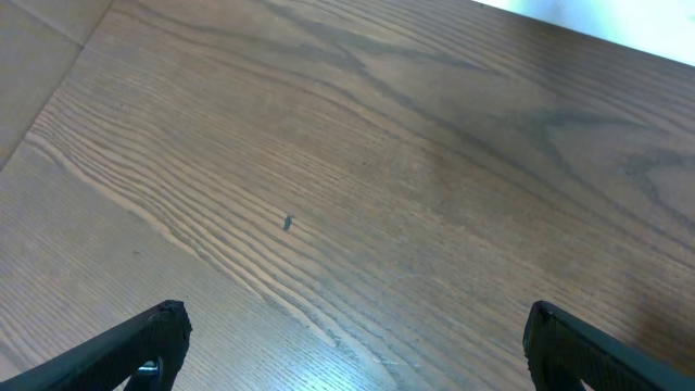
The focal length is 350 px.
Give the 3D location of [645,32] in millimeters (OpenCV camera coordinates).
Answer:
(265, -148, 314)

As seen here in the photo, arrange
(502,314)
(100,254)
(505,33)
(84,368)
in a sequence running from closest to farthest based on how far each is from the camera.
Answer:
(84,368) < (502,314) < (505,33) < (100,254)

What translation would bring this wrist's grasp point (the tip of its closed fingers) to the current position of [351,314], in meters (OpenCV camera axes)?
(0.002, 0.070, 0.214)

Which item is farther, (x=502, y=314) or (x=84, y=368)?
(x=502, y=314)

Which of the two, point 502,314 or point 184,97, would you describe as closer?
point 502,314

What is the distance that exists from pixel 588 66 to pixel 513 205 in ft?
0.487

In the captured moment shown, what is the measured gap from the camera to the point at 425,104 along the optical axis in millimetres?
340

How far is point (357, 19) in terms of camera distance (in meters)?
0.377

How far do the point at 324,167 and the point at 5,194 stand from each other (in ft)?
1.291

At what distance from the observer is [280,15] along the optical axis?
0.399 m

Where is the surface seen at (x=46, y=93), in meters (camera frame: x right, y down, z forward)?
(-0.384, -0.130, 0.441)

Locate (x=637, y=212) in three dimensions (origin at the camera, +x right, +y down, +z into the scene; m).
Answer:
(0.234, 0.013, 0.284)

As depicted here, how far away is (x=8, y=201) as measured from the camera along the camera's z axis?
41.4 cm

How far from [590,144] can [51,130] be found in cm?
58.7

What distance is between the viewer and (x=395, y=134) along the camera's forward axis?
1.114ft

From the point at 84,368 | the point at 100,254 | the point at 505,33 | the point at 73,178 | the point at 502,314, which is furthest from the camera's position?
the point at 73,178

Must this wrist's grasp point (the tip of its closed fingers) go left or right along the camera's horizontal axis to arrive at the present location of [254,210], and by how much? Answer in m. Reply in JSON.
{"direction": "left", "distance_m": 0.094}

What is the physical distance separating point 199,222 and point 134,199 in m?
0.087

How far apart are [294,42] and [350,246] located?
0.231 metres

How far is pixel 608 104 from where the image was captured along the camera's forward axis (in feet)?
1.008

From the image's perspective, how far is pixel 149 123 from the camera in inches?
15.75

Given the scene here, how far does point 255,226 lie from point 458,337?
20.9 cm

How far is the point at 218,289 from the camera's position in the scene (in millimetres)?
338

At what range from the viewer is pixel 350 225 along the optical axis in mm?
328

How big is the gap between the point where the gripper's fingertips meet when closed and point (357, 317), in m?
0.224

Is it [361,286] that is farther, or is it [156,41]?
[156,41]

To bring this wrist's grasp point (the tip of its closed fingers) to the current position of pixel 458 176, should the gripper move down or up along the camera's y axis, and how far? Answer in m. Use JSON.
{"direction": "up", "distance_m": 0.052}
